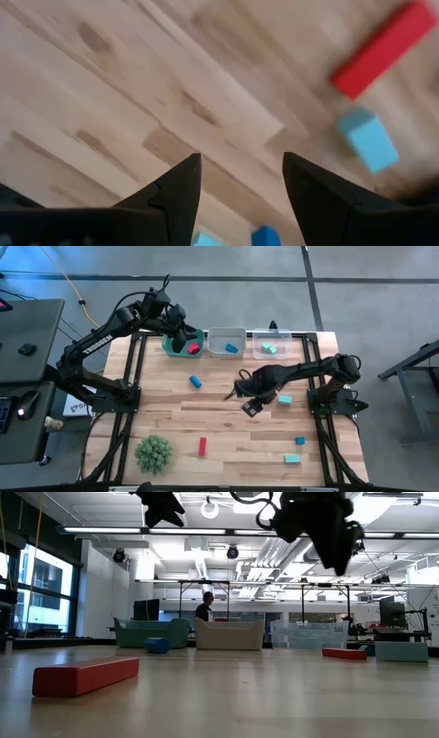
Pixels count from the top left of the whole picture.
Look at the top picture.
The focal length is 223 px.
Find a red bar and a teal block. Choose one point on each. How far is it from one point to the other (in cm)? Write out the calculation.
Red bar: pixel (383, 47), depth ≈ 19.3 cm
Teal block: pixel (367, 139), depth ≈ 21.5 cm
Offset in the image plane ≈ 8.3 cm
Depth offset = 21.5 - 19.3 = 2.2 cm
Total distance = √(offset in the image plane² + depth offset²) = √(8.3² + 2.2²) = 8.6 cm
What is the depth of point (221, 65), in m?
0.22
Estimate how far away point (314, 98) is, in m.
0.23
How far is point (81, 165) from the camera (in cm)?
27.6
